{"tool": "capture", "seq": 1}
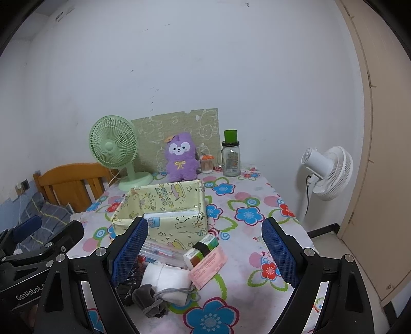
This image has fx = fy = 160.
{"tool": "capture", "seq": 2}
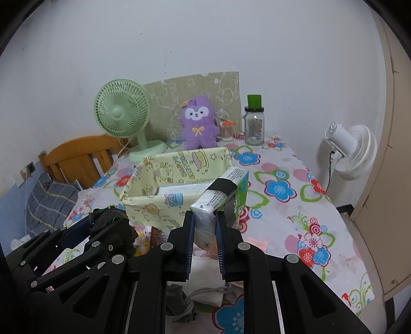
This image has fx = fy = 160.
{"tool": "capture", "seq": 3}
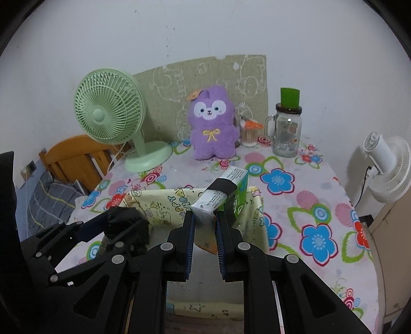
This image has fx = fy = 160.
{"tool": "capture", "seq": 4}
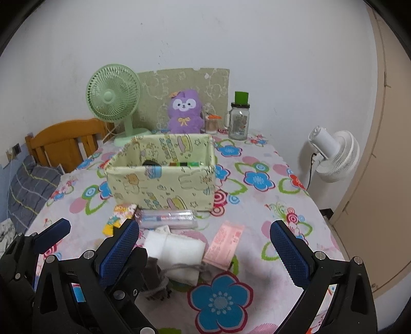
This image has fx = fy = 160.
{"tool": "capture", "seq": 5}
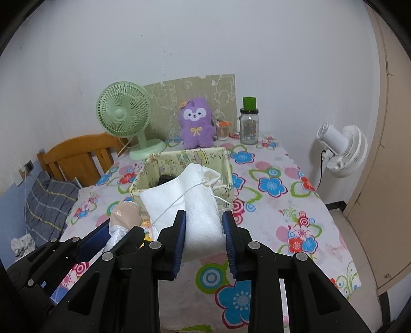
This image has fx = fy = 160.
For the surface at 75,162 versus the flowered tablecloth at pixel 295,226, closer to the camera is the flowered tablecloth at pixel 295,226.
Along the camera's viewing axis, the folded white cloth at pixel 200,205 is 5 inches out.
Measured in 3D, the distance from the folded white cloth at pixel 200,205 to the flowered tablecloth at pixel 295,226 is 10 inches.
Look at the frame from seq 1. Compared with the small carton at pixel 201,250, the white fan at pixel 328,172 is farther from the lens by 13 inches.
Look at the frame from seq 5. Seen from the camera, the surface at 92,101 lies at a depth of 24 inches.
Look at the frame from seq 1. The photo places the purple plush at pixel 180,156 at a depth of 25 inches.
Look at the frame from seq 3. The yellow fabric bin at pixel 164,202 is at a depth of 9 inches.
